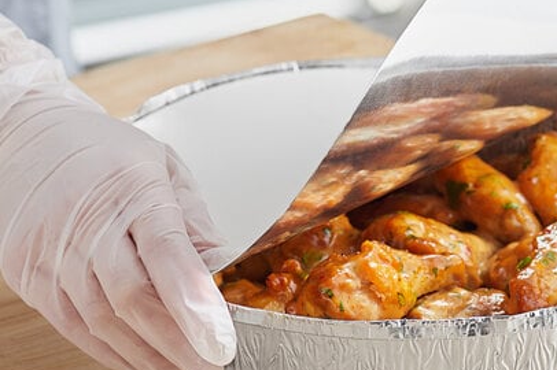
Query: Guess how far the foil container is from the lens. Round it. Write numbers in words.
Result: eighty-one centimetres
